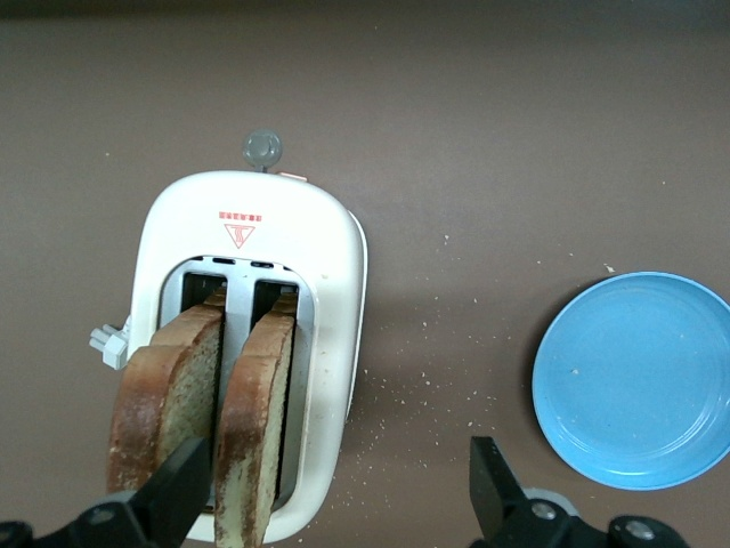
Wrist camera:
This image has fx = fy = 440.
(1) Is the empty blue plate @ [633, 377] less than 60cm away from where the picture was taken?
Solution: yes
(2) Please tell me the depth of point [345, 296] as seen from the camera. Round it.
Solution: That's 25cm.
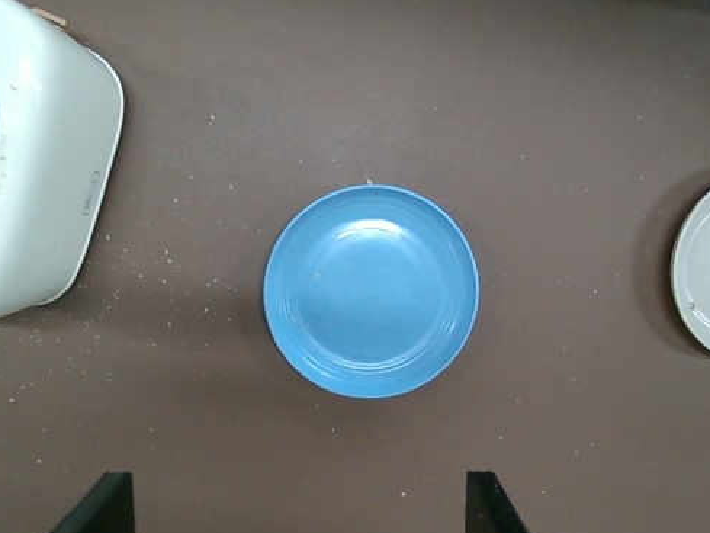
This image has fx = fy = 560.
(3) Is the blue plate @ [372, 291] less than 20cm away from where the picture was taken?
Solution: no
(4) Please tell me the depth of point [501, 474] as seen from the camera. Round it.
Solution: That's 58cm.
